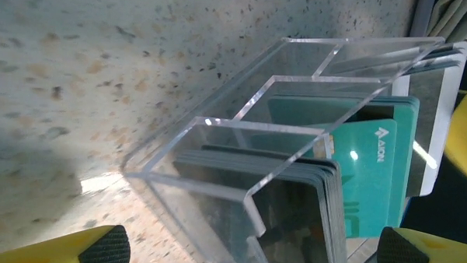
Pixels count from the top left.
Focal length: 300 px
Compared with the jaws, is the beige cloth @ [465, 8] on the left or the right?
Right
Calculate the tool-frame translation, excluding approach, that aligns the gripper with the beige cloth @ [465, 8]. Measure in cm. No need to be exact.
16 cm to the right / 5 cm up
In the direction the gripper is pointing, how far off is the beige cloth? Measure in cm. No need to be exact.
About 19 cm
